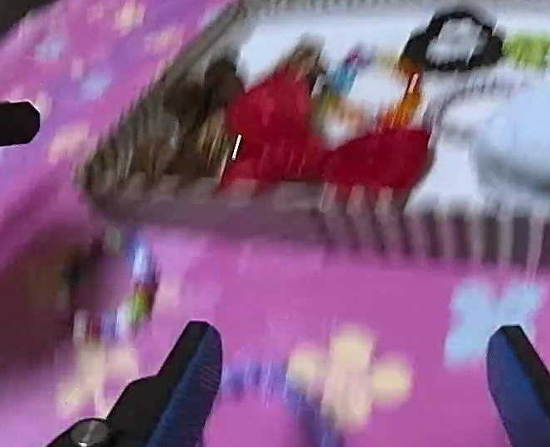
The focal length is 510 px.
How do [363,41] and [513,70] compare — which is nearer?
[513,70]

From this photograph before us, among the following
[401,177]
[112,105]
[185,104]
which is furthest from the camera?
[112,105]

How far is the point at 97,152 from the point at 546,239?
0.771ft

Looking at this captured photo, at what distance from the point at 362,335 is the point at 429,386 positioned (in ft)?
0.111

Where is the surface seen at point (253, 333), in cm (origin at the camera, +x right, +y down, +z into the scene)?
(-0.9, 4.5, 20.3)

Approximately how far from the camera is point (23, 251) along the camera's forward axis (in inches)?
11.71

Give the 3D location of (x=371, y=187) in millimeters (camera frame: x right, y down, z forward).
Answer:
(42, -16, 218)

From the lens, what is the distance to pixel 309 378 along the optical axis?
18.1 cm

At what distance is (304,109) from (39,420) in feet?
0.648

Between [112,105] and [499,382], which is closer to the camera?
[499,382]

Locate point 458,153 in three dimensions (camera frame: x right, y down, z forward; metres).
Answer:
(0.088, -0.034, 0.233)

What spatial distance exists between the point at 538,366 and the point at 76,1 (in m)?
0.848

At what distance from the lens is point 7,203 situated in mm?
349

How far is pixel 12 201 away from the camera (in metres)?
0.349

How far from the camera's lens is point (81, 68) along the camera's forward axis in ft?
1.613

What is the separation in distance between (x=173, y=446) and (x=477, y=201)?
170mm

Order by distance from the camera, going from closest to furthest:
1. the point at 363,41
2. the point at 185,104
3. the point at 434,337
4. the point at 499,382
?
the point at 499,382 < the point at 434,337 < the point at 185,104 < the point at 363,41

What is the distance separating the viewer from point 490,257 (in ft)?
0.588

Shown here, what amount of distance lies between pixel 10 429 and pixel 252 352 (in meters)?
0.129

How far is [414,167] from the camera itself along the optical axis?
0.223 metres

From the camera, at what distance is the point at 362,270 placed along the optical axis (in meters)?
0.207

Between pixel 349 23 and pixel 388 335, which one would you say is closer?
pixel 388 335

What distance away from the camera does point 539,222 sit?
6.08 inches
